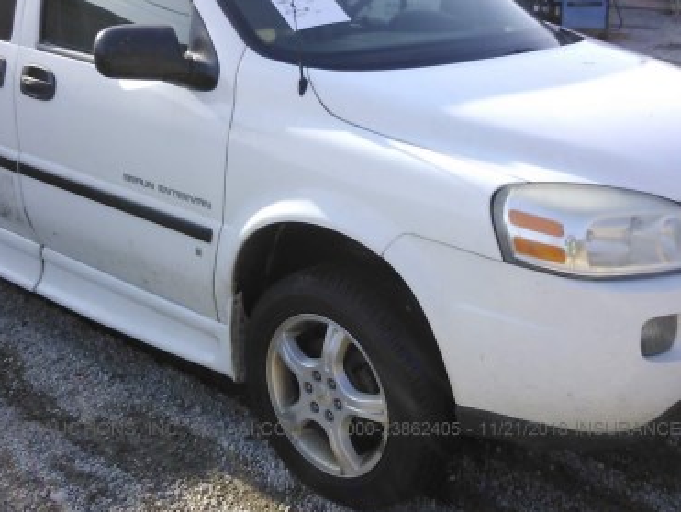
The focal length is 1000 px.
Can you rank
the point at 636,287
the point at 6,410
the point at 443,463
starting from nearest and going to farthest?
the point at 636,287
the point at 443,463
the point at 6,410

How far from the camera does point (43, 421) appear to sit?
12.3ft

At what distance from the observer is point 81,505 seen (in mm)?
3220

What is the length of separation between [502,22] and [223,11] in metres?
1.21

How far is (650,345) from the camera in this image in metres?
2.62

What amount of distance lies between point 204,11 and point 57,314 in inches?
77.4

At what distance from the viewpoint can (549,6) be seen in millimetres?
13980

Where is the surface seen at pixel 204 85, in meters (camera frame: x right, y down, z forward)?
(-0.44, -0.56, 3.21)

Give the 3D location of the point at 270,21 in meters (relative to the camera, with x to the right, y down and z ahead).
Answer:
(-0.23, -0.79, 3.29)

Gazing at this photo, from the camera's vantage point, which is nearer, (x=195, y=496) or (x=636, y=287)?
(x=636, y=287)

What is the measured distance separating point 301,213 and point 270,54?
1.85 ft

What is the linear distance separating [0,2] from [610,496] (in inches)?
119

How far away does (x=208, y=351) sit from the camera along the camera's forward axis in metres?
3.47

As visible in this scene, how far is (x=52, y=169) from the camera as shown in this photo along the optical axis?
3838 millimetres

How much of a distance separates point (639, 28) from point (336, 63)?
14.0 m

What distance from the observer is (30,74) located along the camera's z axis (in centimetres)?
385

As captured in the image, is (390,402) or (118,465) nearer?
(390,402)

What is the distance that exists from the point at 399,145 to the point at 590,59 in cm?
122

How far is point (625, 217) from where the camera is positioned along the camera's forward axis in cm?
262

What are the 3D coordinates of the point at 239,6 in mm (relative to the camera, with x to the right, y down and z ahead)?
(-337, -833, 3281)

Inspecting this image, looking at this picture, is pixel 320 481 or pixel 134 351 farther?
pixel 134 351

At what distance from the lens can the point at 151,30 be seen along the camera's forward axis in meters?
3.10

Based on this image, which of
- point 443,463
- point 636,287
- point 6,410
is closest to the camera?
point 636,287
